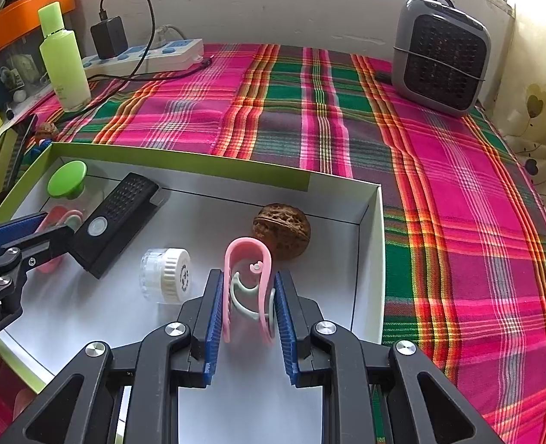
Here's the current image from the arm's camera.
need distance point (210, 313) to point (57, 29)
[inches]
Answer: Straight line: 13.9 in.
need distance point (408, 301) to point (316, 113)
[inches]
Answer: Straight line: 7.0 in.
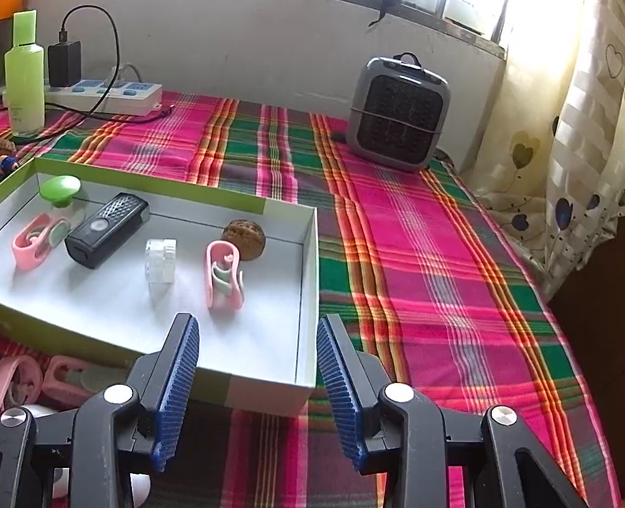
need distance point (476, 395) to point (422, 346)
[inches]
Answer: Straight line: 2.1 in.
need distance point (81, 171) to point (162, 243)
[inches]
Answer: Straight line: 4.4 in.
